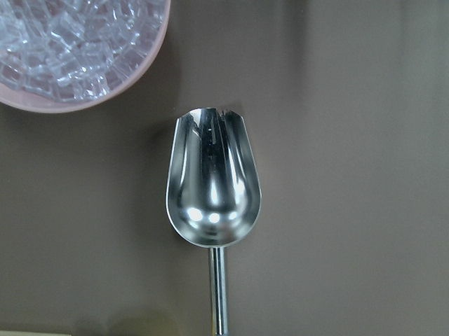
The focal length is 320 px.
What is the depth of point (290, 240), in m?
0.382
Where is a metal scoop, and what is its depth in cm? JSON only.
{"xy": [212, 185], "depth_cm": 34.4}
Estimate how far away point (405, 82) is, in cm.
36.0
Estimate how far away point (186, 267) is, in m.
0.385
